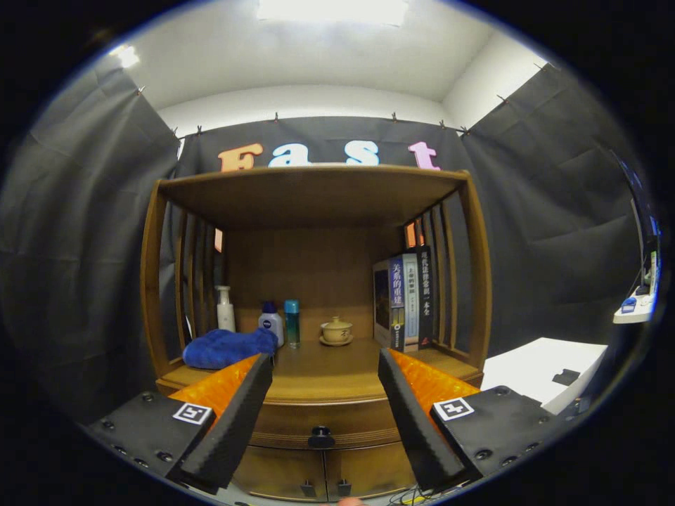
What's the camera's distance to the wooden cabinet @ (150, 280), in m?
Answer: 0.271 meters
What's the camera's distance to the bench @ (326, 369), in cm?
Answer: 39.6 centimeters
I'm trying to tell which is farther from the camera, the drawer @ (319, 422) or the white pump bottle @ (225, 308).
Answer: The white pump bottle
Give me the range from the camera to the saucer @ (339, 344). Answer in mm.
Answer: 553 millimeters
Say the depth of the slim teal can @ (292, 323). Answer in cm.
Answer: 55.8 centimeters
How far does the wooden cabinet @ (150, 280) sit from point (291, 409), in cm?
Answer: 32.1 centimeters
